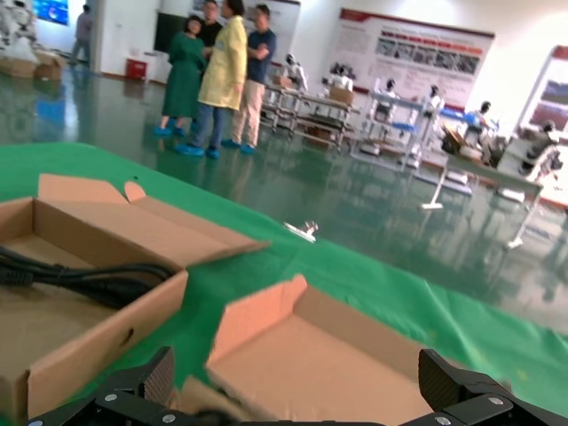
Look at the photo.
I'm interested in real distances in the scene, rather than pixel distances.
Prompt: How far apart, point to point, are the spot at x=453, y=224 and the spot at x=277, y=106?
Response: 3.03 m

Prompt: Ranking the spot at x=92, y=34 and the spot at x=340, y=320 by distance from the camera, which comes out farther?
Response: the spot at x=92, y=34

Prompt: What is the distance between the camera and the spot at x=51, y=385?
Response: 0.25 m

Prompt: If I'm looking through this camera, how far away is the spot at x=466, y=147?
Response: 2.93 m

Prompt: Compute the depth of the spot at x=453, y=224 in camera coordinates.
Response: 3.11 m

